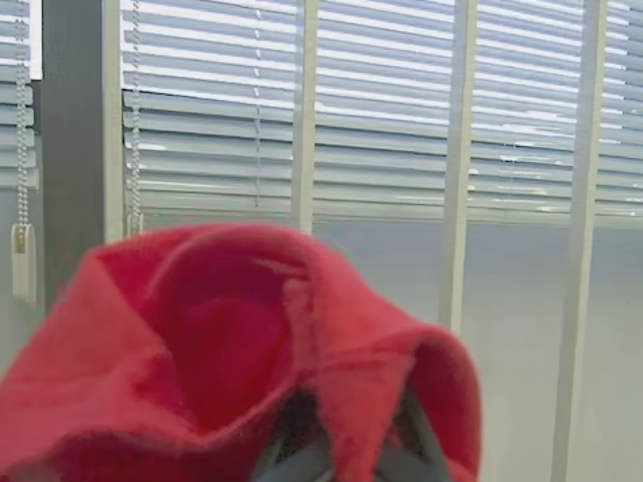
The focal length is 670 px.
More than 0.7 m between the camera and pixel x=492, y=74?
=> yes
Can you tell if pixel x=585, y=363 is more than 1.9 m away from the camera?
=> no
Checking: how far is pixel x=88, y=87 from pixel x=536, y=54?
=> approximately 0.575 m
Give the depth of pixel x=536, y=54 relative to the camera.
=> approximately 0.904 m
How far is pixel x=492, y=74 away from pixel x=551, y=211?
=> approximately 0.204 m
